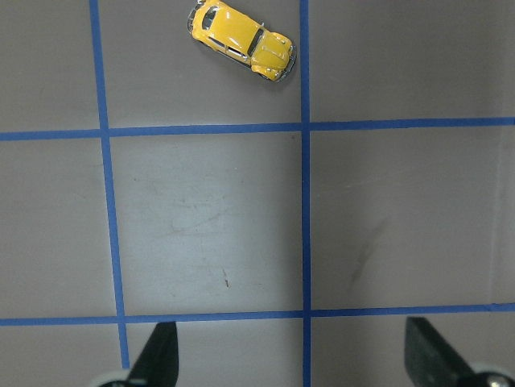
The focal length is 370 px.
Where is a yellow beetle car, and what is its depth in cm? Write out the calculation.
Pixel: (220, 27)
Opposite edges: (231, 58), (252, 19)
Size in pixels = sqrt((252 - 231)^2 + (58 - 19)^2) = 44 px
Real size: about 4.7 cm
Depth = focal length * real size / size in pixels = 370 * 4.7 / 44 = 39.5 cm
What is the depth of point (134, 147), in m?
0.452
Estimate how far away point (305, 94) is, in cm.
44.5
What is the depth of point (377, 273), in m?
0.478
